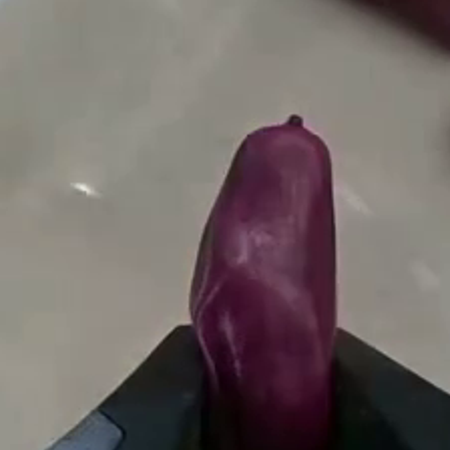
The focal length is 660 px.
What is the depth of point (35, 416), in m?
0.170
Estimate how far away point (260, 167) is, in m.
0.098
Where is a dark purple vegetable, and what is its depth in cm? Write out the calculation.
Location: (266, 348)
Edge pixels: (191, 321), (336, 321)
Size in pixels = 336 - 191 = 145 px
Real size ≈ 2.0 cm
Depth = focal length * real size / size in pixels = 660 * 2.0 / 145 = 9.1 cm
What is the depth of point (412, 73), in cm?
16.1
